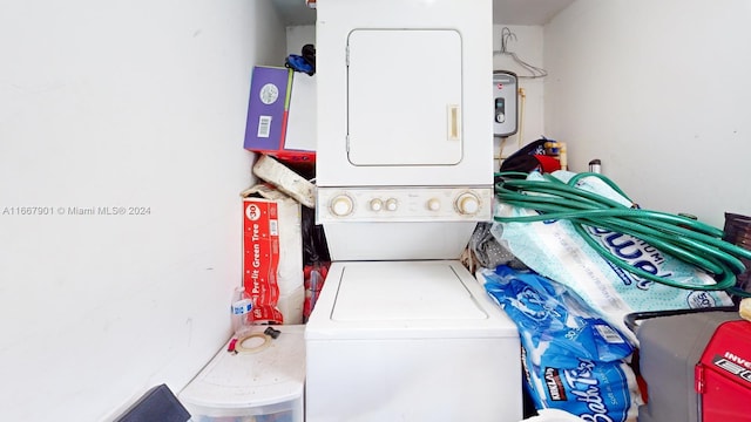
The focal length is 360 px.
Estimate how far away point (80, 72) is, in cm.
76.5
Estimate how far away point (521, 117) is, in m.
2.043
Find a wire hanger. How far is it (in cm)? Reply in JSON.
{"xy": [515, 58], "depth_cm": 203.1}
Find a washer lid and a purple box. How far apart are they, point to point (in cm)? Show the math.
Washer lid: pixel (406, 303), depth ≈ 116.8 cm
Purple box: pixel (273, 115), depth ≈ 154.1 cm
Gap in the image plane ≈ 88.5 cm
Depth gap = 154.1 − 116.8 = 37.3 cm
Straight-line distance = √(gap in the image plane² + depth gap²) = √(88.5² + 37.3²) = 96.0 cm
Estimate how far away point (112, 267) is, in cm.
83.3
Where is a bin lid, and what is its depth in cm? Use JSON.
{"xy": [252, 372], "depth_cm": 116.7}
